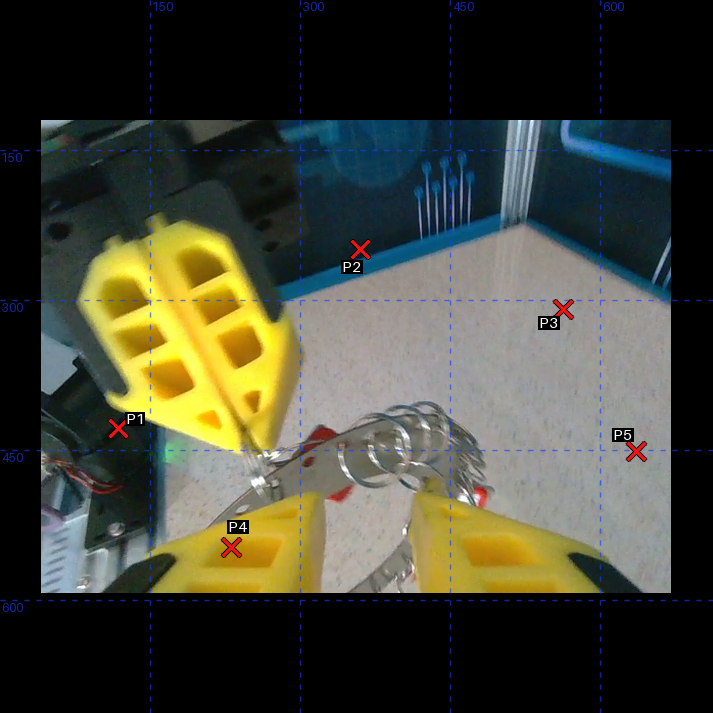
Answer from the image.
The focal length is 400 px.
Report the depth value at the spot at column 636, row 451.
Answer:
399 mm
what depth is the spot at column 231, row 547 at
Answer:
71 mm
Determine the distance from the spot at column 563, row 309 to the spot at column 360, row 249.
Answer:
388 mm
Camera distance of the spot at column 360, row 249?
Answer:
787 mm
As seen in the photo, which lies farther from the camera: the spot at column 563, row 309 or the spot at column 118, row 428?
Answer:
the spot at column 563, row 309
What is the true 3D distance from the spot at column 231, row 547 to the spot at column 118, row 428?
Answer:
430 mm
